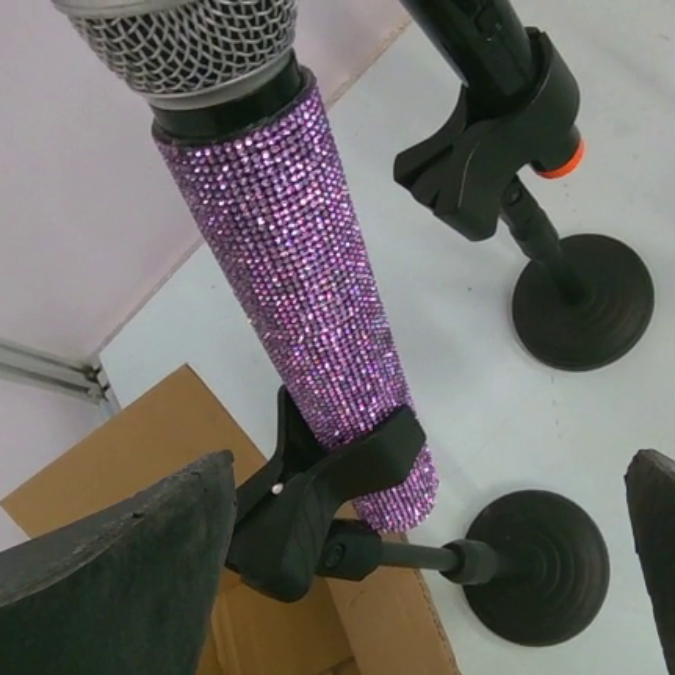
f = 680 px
Tell me whether the black clip stand seen at (527, 563) is left or right of the end effector. Return JSON.
Answer: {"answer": "right"}
how far do the fingers have to go forward to get to the black clip stand seen at (527, 563)
(in inches) Return JSON.
Answer: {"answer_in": 5.0}
Suppose you drive the end effector forward by 1.2 inches. Would you still come up short of the slim purple-glitter microphone? Return JSON.
Answer: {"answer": true}
sideways move needed to align with the slim purple-glitter microphone? (in inches) Return JSON. Use signs: + is left.
Answer: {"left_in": 1.8}
